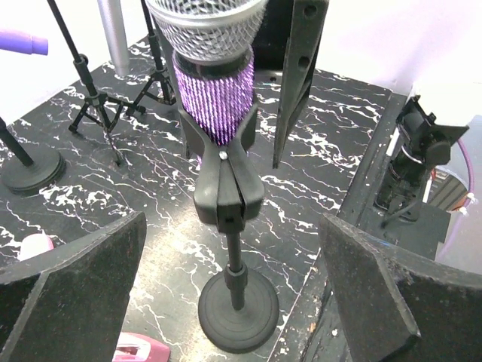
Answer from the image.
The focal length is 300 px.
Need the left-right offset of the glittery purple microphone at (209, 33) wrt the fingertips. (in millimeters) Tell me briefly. It's 9 millimetres to the left.
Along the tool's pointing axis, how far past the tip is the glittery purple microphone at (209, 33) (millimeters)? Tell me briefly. Roughly 45 millimetres.
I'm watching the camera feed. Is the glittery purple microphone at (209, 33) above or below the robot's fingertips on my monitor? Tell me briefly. The glittery purple microphone at (209, 33) appears above the robot's fingertips in the photo.
